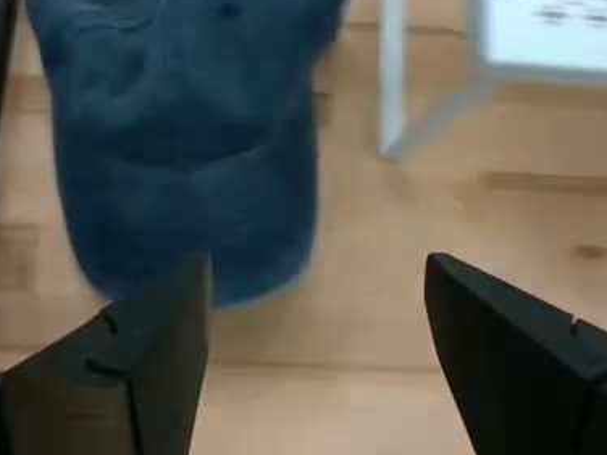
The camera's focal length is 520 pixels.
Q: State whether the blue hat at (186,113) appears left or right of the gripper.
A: left
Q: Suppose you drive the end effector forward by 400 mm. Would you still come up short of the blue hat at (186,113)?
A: No.
